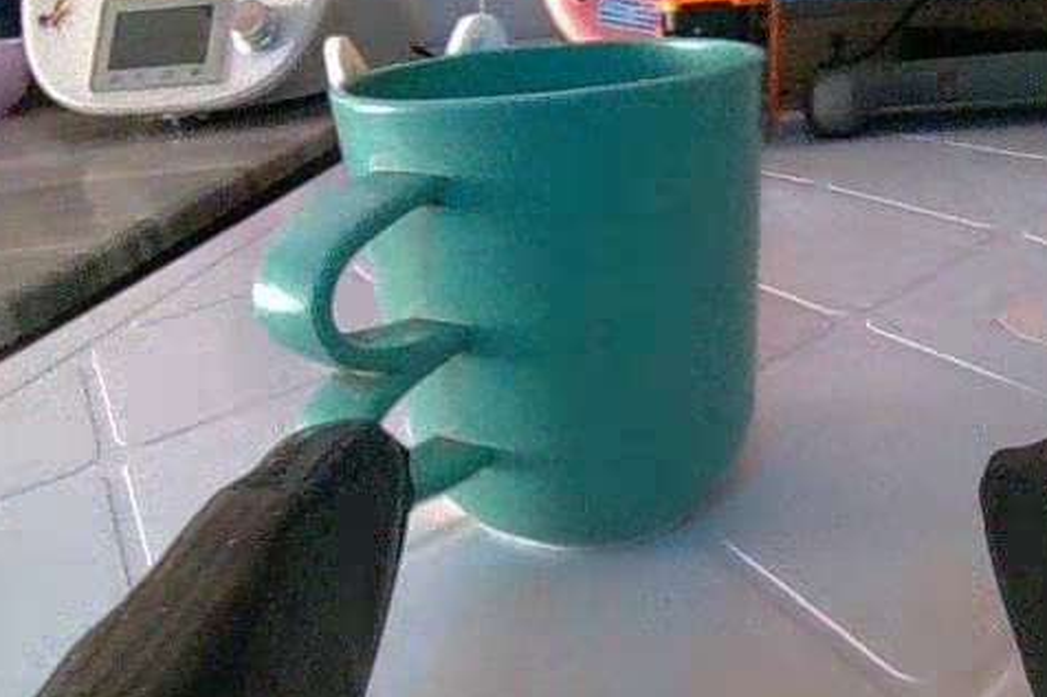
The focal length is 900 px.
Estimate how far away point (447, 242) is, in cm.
15.0
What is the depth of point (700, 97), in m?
0.146
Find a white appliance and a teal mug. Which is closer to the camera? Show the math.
White appliance: at (168, 20), depth ≈ 70.7 cm
Teal mug: at (548, 201), depth ≈ 14.5 cm
Depths: 14.5 < 70.7
Closer: teal mug
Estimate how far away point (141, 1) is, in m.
0.716
